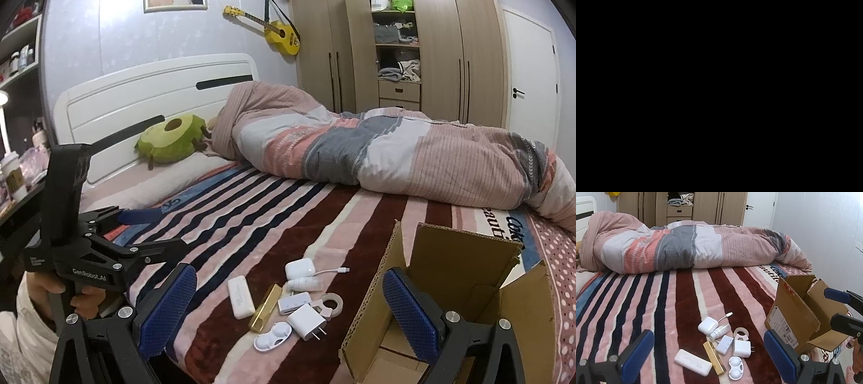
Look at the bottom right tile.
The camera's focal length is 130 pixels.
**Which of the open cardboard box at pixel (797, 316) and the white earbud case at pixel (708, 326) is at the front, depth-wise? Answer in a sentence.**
In the comparison between the open cardboard box at pixel (797, 316) and the white earbud case at pixel (708, 326), the closer to the camera is the open cardboard box.

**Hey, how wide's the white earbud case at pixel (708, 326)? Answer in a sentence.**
Measured across, the white earbud case at pixel (708, 326) comes to 5.2cm.

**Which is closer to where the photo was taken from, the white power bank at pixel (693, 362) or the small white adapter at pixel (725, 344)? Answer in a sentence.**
When the white power bank at pixel (693, 362) and the small white adapter at pixel (725, 344) are compared by distance to the camera, the closer is the white power bank.

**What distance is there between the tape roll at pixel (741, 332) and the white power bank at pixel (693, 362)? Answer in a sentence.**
The tape roll at pixel (741, 332) and the white power bank at pixel (693, 362) sit about 16.1cm from each other.

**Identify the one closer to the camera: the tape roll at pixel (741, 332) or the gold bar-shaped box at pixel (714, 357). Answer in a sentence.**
Out of the tape roll at pixel (741, 332) and the gold bar-shaped box at pixel (714, 357), closest to the camera is the gold bar-shaped box.

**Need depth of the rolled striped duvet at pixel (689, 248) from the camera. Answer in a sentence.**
The camera is separated from the rolled striped duvet at pixel (689, 248) by 56.1cm.

